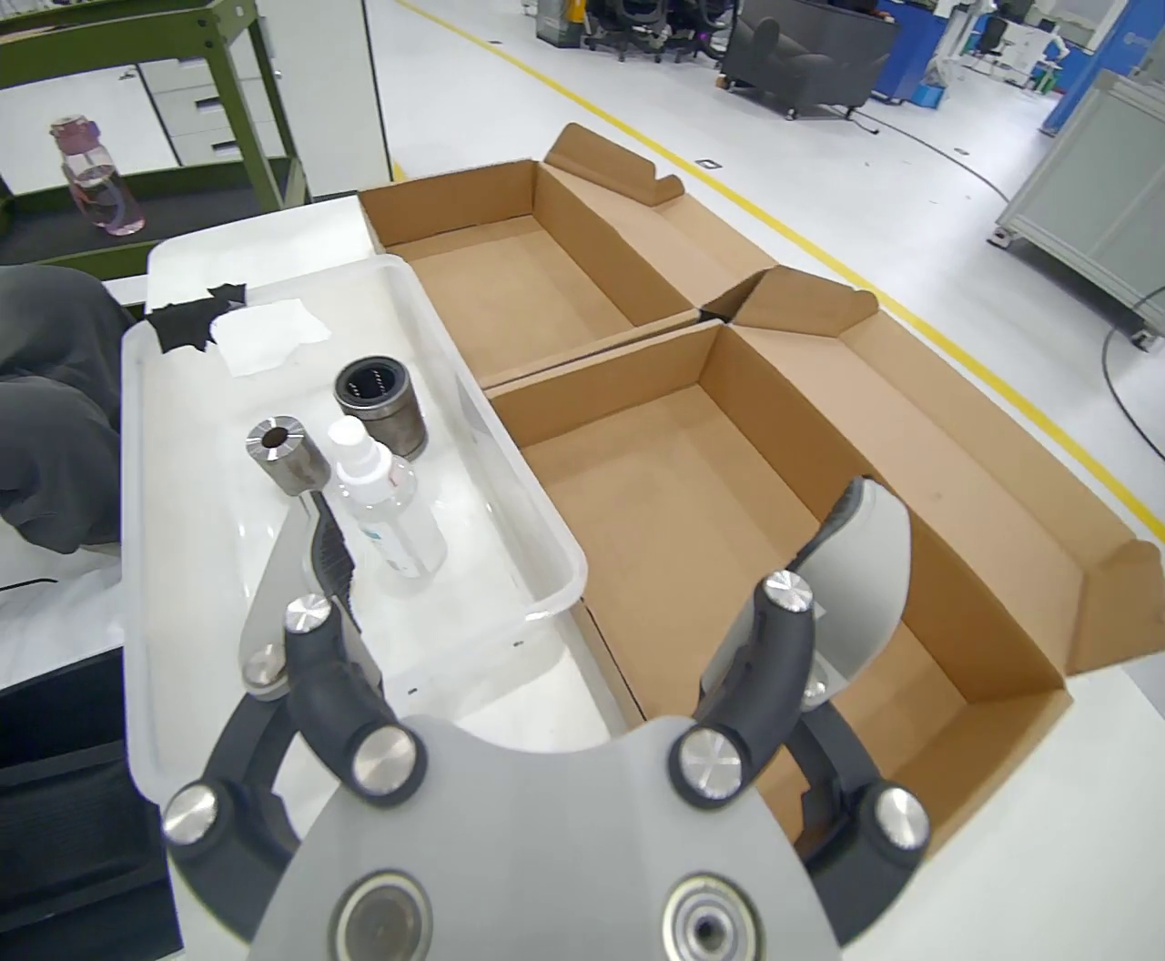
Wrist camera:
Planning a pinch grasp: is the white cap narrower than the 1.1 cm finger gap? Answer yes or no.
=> no
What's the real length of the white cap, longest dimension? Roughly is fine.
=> 4 cm
